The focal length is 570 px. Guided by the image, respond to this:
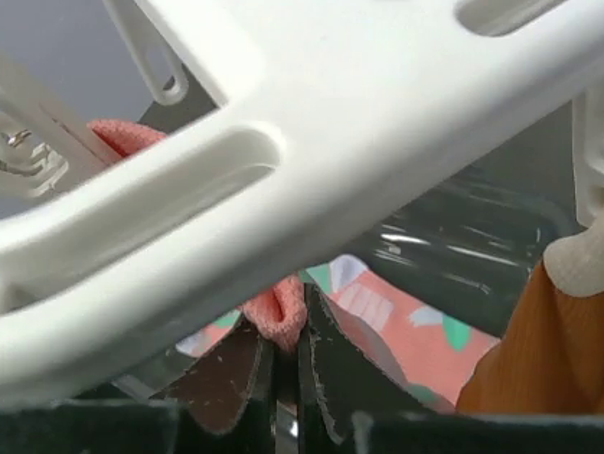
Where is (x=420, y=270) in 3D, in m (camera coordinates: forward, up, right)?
(0.570, -0.043, 0.119)

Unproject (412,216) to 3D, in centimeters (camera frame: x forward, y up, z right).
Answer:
(60.5, 1.1, 11.9)

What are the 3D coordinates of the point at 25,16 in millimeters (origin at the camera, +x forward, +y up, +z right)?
(852, 322, -423)

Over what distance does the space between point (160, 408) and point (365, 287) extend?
1.744 ft

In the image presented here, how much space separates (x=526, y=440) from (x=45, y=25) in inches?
39.28

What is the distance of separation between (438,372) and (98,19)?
799 mm

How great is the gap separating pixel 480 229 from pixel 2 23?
744 mm

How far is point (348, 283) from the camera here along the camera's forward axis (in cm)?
56.9

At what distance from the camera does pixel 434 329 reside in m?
0.517

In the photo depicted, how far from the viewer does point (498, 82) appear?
7.9 cm

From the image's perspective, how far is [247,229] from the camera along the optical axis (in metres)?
0.075

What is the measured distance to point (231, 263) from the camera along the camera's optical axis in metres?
0.075

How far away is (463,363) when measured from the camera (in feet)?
1.593

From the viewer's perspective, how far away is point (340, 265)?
0.580 meters

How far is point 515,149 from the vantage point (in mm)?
601

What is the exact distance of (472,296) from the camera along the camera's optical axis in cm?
53.3
